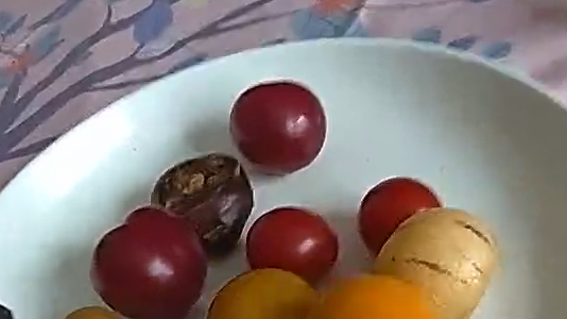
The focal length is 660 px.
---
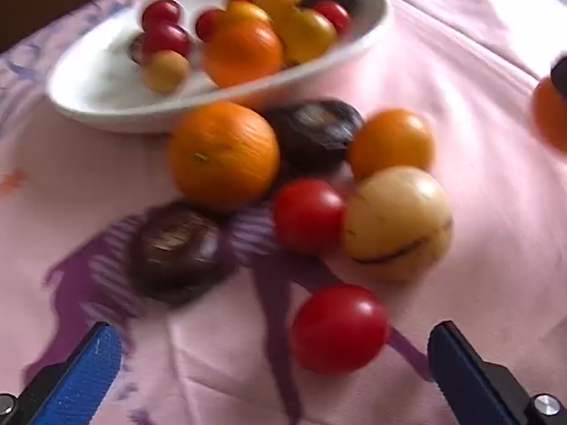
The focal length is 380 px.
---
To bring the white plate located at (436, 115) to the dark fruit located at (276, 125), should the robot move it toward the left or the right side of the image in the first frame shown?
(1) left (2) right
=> 1
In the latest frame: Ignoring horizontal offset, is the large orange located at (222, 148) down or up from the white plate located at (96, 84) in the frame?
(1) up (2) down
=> 2
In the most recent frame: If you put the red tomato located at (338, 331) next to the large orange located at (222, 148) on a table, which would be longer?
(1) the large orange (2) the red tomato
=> 1
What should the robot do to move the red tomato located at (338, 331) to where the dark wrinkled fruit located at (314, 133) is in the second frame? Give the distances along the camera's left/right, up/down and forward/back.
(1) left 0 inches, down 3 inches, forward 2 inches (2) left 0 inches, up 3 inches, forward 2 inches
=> 2
